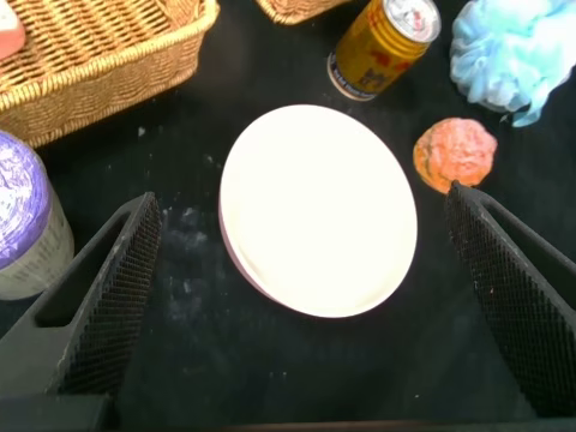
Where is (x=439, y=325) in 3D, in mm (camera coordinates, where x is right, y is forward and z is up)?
(140, 366, -102)

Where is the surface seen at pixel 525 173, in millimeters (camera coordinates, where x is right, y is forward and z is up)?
(287, 480, 52)

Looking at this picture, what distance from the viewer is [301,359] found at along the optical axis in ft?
0.991

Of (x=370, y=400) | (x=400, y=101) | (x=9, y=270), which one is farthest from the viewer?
(x=400, y=101)

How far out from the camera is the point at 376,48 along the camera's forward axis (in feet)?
1.108

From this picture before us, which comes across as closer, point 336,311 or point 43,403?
point 43,403

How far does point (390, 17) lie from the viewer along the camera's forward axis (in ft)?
1.053

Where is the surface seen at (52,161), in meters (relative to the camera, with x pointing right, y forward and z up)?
(-0.167, 0.265, 0.039)

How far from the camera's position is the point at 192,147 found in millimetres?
312

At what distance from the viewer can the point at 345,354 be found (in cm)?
31.8

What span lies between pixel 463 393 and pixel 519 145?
0.308 metres

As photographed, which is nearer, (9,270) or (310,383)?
(9,270)

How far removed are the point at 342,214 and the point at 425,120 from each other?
183 mm

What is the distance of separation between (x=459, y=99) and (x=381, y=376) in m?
0.332

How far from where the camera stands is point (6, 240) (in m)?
0.146

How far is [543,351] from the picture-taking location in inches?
3.21

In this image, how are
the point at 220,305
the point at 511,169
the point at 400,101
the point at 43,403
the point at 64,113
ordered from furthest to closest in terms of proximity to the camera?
1. the point at 511,169
2. the point at 400,101
3. the point at 220,305
4. the point at 64,113
5. the point at 43,403

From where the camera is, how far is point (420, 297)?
0.366m

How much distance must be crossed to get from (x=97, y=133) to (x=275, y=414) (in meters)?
0.246

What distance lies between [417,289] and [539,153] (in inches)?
11.19

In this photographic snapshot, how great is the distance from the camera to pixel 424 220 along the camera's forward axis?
0.394 meters

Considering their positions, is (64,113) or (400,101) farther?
(400,101)
